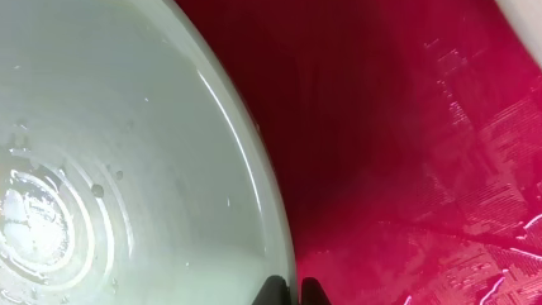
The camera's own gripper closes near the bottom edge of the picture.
gripper-frame offset to the round white plate located at 65,105: 2.6 in left, then 1.3 in up, then 1.6 in forward
